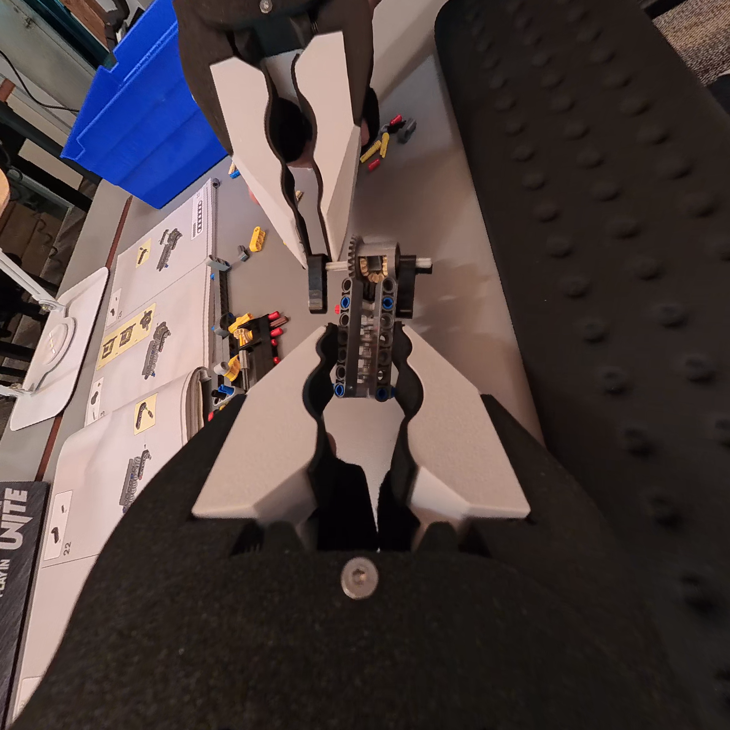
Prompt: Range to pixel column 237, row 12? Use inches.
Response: 5 in

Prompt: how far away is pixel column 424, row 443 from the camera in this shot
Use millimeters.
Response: 79 mm

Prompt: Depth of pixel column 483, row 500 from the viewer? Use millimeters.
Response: 65 mm

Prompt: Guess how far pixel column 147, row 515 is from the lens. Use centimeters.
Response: 6 cm

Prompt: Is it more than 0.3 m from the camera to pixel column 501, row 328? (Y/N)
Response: N

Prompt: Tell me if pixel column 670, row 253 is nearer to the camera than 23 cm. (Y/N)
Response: Y

